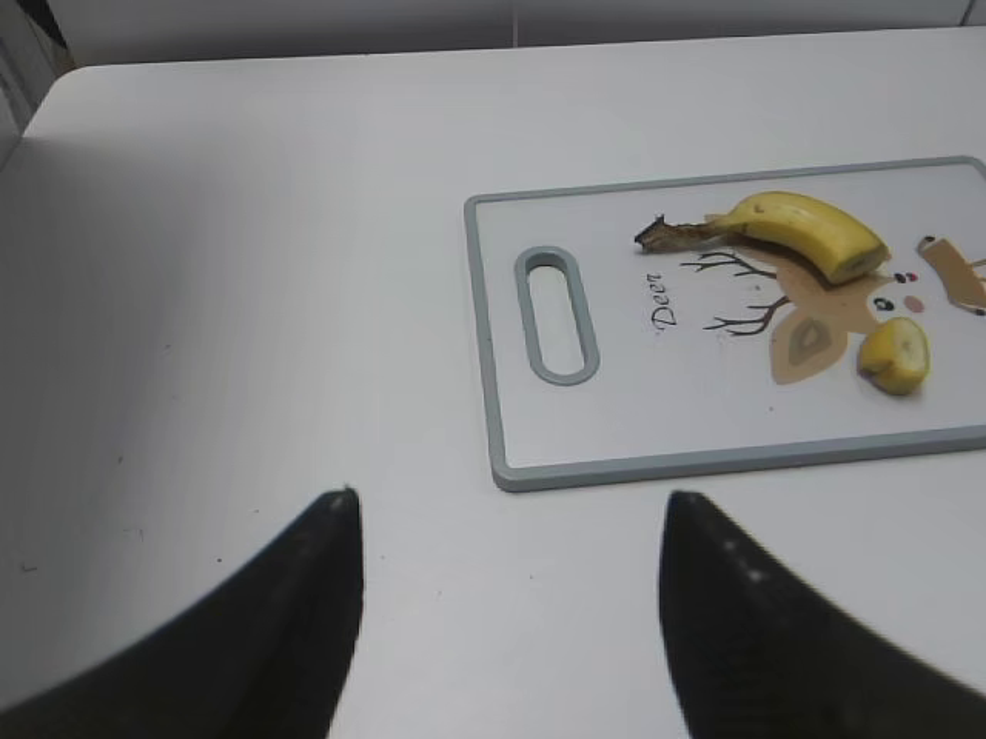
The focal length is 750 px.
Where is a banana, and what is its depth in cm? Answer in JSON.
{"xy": [895, 357], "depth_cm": 39.9}
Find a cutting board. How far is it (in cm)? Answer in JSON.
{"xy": [714, 365], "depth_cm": 42.3}
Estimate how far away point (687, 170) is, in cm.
54.4
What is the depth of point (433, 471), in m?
0.389
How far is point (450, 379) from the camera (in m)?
0.426
